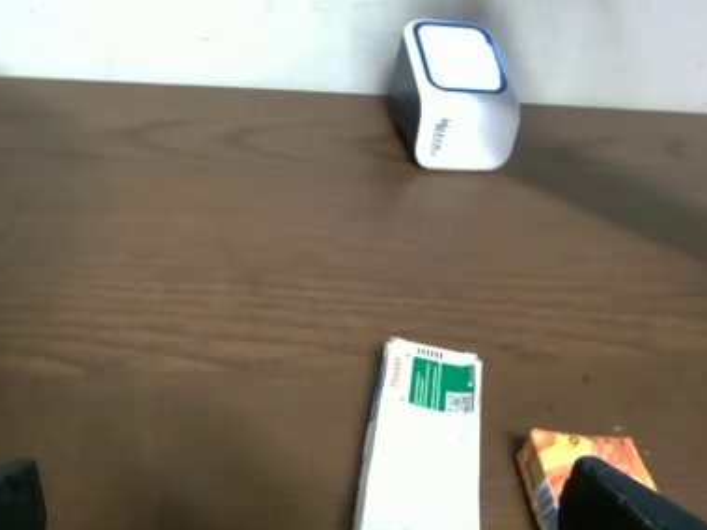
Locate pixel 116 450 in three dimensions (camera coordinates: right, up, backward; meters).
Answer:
(-0.114, -0.089, -0.280)

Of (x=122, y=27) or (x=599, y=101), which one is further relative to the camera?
(x=599, y=101)

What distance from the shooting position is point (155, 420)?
29.7 centimetres

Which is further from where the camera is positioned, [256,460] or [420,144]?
[420,144]

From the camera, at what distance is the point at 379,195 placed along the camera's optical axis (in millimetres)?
486

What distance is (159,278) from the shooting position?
37.1 cm

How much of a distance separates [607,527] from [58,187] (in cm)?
43.0

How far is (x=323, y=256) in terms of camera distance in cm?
41.7

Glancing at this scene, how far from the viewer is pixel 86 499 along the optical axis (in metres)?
0.259

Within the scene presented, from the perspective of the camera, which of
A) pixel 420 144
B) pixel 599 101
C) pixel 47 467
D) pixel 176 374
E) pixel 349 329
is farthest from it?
pixel 599 101

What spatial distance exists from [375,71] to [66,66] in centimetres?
29.5

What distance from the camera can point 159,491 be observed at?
269mm

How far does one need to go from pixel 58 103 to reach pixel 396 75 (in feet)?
0.998

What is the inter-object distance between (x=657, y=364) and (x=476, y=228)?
6.11 inches

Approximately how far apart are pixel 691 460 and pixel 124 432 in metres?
0.303

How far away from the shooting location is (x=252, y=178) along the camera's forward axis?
0.474 meters

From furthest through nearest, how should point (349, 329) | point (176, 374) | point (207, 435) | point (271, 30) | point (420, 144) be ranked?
point (271, 30) > point (420, 144) > point (349, 329) > point (176, 374) > point (207, 435)

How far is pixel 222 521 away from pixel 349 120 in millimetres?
403

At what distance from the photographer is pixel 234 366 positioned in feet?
1.088

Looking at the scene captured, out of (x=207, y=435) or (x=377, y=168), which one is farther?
(x=377, y=168)

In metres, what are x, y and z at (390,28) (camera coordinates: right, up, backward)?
(0.034, 0.224, -0.583)

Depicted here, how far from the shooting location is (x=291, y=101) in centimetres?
58.2

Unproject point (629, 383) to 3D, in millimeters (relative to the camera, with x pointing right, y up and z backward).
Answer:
(166, -72, -378)
